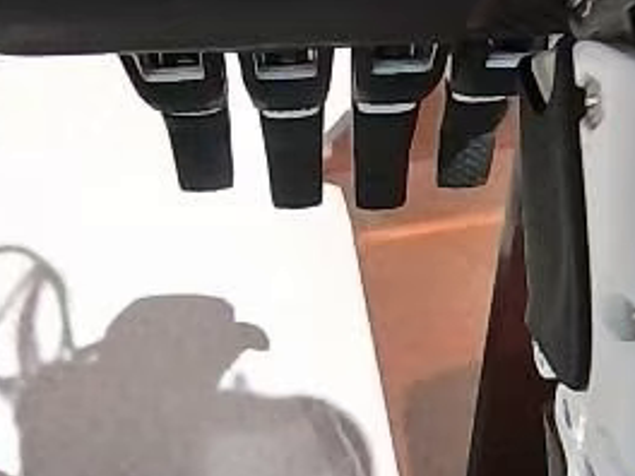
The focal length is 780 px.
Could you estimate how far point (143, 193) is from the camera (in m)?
0.59

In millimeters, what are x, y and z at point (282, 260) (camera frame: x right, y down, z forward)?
(-27, 18, 595)

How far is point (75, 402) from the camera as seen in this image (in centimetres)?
52.6

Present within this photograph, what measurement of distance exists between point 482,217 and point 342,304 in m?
0.15

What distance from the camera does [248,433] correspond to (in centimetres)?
54.4

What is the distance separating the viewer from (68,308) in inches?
21.51

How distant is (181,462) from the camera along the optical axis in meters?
0.53

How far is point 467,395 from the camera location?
0.59 m

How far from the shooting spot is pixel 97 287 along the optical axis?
0.56 metres

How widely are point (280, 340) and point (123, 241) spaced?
136 mm

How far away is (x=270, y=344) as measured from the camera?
57.0 cm

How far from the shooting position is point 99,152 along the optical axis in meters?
0.59

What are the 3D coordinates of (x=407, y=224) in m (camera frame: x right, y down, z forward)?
(0.074, -0.010, 0.631)

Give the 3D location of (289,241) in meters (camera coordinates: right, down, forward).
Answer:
(-0.022, 0.004, 0.603)
